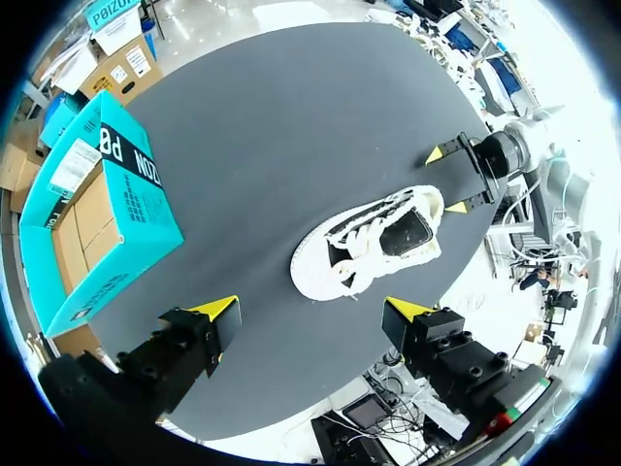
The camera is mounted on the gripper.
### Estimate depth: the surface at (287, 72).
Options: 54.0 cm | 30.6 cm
30.6 cm

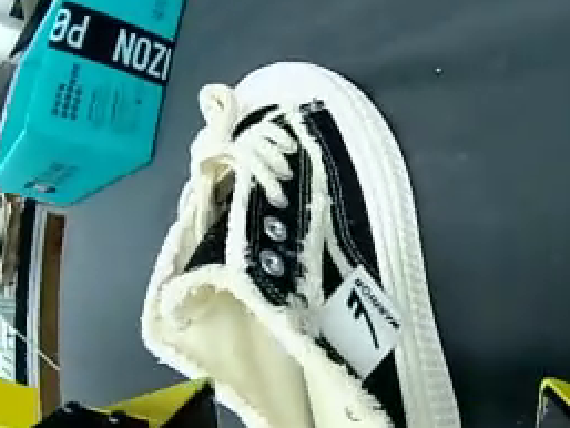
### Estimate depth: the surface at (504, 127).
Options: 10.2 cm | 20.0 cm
20.0 cm

